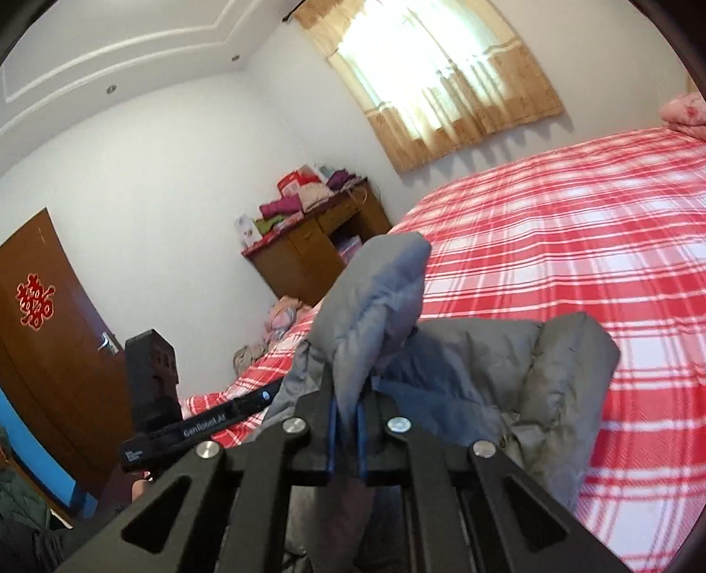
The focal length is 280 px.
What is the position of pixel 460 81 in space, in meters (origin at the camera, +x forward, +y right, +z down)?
(1.401, 0.743, -1.399)

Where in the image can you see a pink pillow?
(686, 110)

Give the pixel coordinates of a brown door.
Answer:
(42, 336)

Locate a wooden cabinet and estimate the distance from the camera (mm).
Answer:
[314,259], 1814 mm

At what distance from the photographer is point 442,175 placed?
6.540 feet

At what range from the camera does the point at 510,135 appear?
4.904 ft

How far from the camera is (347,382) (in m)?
0.094

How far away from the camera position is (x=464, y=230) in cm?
61.1

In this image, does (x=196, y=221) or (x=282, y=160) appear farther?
(x=282, y=160)

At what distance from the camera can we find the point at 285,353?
54.1cm

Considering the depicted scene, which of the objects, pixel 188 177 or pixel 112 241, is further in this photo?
pixel 188 177

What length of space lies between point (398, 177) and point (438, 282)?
1.957 metres

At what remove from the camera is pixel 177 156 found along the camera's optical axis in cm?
169.7

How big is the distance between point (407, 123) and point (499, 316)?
6.512ft

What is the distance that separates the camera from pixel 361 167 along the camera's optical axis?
2310 mm

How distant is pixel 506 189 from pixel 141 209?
2120mm

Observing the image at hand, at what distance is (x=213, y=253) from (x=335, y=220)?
0.938m

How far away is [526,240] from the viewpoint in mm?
417

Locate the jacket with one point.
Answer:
(509, 363)

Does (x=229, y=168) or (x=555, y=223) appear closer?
(x=555, y=223)

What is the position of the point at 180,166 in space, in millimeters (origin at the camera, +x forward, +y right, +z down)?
(1712, -1329, -960)
